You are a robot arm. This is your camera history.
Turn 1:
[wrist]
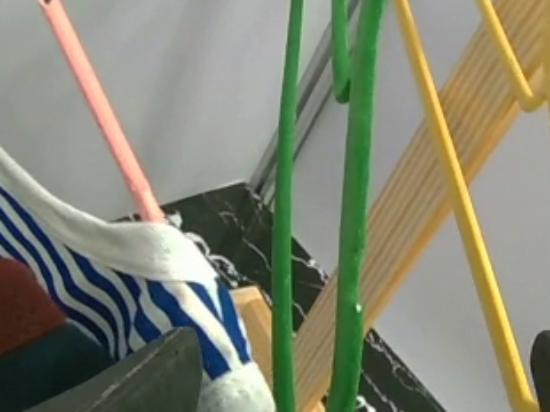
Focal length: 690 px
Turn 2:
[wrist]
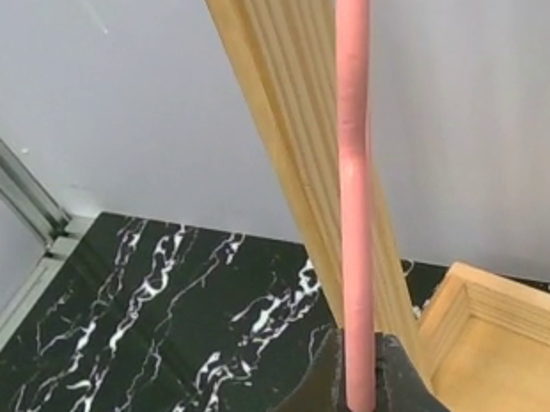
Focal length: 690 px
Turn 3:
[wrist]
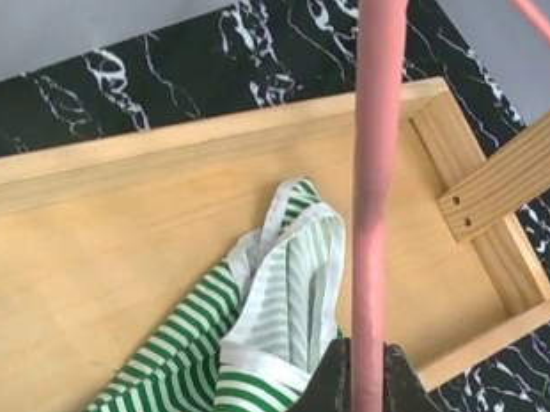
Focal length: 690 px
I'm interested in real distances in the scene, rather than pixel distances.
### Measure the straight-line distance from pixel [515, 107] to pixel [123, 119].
Roughly 16.6 inches.

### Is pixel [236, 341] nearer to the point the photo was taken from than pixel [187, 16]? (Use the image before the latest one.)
No.

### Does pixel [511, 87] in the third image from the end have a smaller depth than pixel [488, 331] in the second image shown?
Yes.

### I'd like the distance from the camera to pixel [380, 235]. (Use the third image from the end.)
Roughly 18.5 inches.

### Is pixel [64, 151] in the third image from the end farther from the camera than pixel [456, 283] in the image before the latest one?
Yes.

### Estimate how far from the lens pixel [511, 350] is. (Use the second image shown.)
Roughly 19.9 inches.

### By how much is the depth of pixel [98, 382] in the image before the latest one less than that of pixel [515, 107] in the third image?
4.3 inches.

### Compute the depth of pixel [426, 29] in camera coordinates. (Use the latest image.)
Roughly 28.4 inches.

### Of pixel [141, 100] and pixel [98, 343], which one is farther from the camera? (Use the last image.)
Pixel [141, 100].

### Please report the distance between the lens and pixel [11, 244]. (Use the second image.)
Roughly 31.2 inches.

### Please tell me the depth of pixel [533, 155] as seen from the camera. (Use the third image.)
Roughly 20.4 inches.

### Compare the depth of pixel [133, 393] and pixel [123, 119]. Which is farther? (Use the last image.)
Pixel [123, 119].

